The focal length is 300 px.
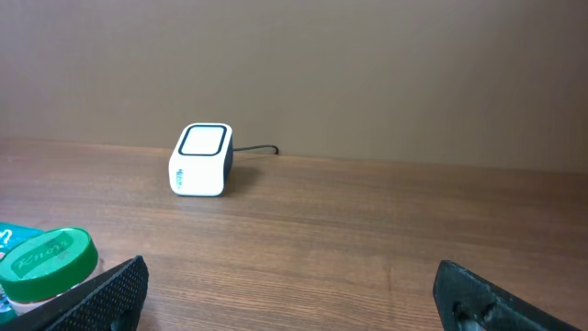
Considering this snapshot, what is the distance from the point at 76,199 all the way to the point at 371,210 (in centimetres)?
48.0

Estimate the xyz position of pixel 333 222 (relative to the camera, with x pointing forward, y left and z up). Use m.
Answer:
(0.436, -0.061, -0.085)

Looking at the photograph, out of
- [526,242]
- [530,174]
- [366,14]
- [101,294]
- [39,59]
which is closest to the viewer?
[101,294]

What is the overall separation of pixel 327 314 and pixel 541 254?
302mm

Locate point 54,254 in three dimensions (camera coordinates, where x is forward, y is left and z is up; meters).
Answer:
(0.249, 0.199, -0.076)

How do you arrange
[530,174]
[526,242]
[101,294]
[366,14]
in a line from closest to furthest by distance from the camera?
[101,294] → [526,242] → [366,14] → [530,174]

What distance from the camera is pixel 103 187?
1.713ft

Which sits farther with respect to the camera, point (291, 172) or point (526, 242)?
point (291, 172)

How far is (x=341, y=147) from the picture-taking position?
63.3 centimetres

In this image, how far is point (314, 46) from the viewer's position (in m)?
0.55

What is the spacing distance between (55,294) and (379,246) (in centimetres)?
34.0

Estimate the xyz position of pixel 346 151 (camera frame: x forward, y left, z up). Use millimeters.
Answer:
(635, -118, 28)

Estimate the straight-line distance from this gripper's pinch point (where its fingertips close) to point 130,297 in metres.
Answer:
0.05

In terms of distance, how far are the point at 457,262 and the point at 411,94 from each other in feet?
1.07

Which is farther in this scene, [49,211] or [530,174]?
[530,174]

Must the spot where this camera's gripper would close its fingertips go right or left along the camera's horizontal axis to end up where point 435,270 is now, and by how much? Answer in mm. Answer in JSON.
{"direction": "right", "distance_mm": 172}

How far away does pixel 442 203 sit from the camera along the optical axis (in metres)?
0.49

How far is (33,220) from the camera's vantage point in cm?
43.3

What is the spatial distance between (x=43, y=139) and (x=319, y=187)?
0.69m

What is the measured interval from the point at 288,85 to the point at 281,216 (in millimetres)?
274

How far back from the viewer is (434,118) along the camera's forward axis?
1.906ft

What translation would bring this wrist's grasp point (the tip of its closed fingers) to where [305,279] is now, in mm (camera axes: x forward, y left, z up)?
(242, -16, -96)

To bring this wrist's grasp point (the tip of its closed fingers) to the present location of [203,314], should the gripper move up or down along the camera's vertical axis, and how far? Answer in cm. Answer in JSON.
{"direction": "down", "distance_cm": 11.4}

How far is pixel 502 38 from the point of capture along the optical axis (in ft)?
1.67

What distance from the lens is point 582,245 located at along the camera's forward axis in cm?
40.0

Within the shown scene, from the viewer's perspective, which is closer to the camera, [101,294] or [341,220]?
[101,294]

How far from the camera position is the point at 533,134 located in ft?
1.87
